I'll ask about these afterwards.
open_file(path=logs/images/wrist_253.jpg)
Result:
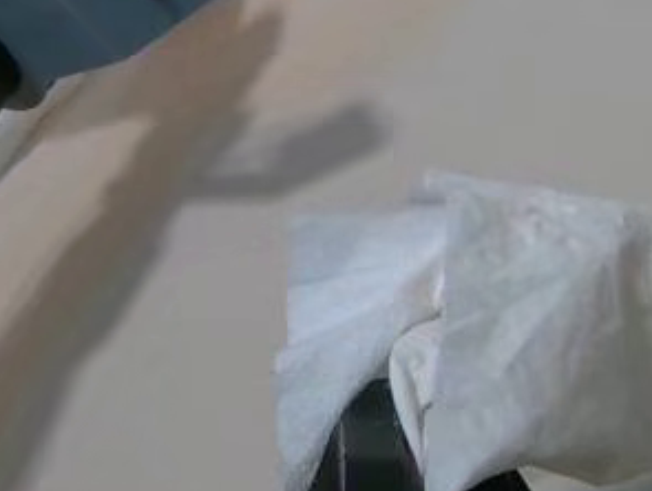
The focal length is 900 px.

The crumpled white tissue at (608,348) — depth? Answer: 93 mm.
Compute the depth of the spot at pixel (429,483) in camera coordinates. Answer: 74 mm.
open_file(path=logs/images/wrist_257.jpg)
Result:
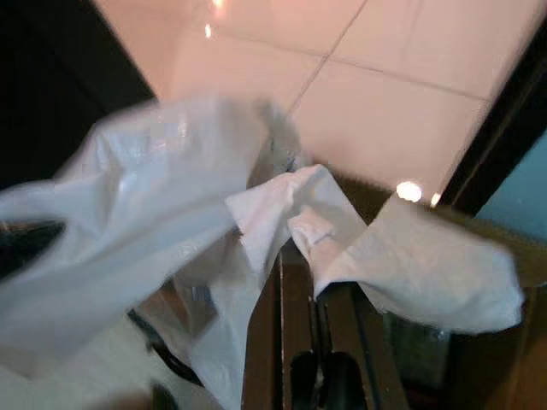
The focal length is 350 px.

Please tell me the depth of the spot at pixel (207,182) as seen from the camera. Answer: 127 mm.
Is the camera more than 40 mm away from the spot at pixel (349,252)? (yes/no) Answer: Yes.
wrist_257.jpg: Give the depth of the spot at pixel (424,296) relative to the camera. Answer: 80 mm.
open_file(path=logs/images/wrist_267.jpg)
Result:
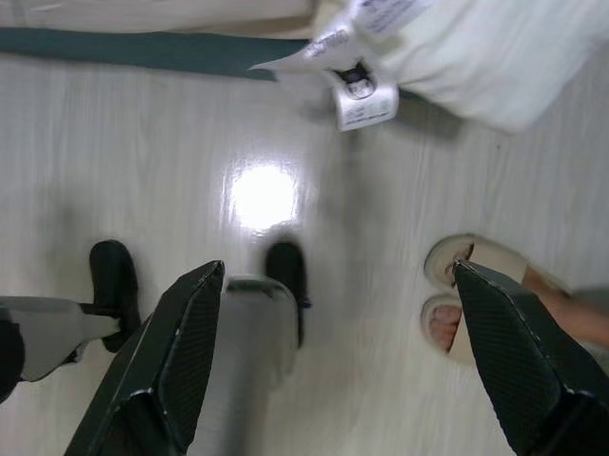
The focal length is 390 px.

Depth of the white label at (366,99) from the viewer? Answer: 279 mm.
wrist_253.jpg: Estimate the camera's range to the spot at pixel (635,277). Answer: 97 mm.
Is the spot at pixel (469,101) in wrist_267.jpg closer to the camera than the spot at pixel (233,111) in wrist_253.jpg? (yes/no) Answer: Yes.
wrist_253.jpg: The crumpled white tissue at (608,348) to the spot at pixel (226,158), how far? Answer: 334 mm.
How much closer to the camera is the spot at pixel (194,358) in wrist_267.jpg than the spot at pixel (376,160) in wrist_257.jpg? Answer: 794 mm.
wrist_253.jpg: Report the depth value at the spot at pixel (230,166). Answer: 405 mm.
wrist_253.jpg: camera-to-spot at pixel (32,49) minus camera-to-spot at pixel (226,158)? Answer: -140 mm.
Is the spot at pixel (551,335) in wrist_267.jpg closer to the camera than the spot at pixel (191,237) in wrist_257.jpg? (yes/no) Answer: Yes.
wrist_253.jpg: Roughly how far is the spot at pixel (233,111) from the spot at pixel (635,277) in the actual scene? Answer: 358 mm.
